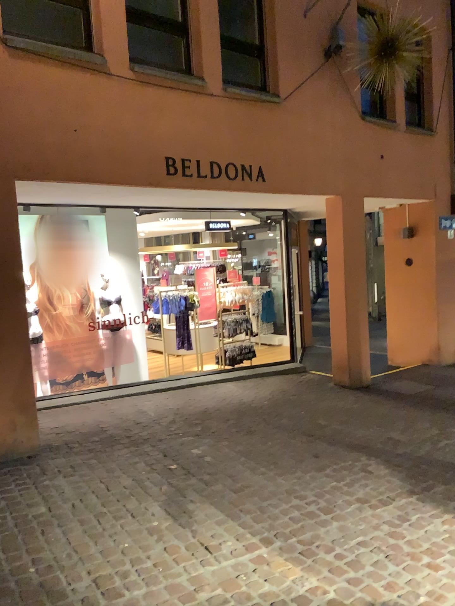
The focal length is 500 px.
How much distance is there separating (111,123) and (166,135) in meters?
0.58

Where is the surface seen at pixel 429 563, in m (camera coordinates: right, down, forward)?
(1.05, 1.39, 2.61)

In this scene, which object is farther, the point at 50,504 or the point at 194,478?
the point at 194,478

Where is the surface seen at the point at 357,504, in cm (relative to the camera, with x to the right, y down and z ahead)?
(86, 137, 330)

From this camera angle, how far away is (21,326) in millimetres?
3977

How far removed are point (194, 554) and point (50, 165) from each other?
3105 millimetres

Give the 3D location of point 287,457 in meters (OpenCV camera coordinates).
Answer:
(0.49, 1.31, 4.11)

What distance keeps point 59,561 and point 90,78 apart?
145 inches

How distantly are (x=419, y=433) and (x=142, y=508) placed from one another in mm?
2807

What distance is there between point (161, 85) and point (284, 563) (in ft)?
13.6

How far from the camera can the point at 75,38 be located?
419 centimetres

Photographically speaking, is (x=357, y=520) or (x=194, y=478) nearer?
(x=357, y=520)

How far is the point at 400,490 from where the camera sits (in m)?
3.53

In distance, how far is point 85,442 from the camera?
428 cm

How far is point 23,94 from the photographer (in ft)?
12.9

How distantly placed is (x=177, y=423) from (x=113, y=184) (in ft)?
7.68

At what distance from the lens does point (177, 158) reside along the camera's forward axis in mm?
4918

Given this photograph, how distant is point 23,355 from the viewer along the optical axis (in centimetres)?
400

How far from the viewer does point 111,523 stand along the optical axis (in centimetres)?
295

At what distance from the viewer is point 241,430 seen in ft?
15.5
